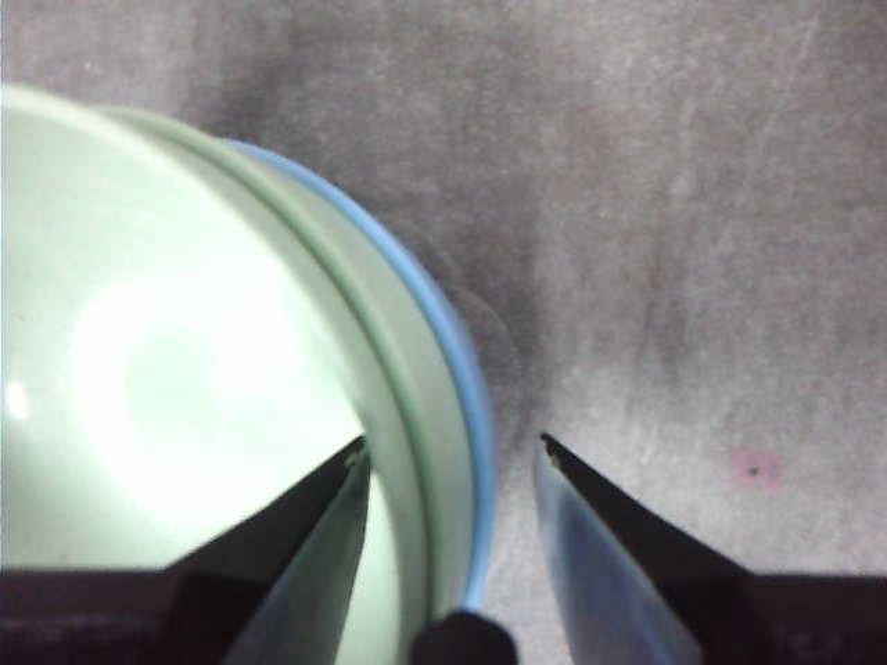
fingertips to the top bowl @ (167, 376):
8.3 centimetres
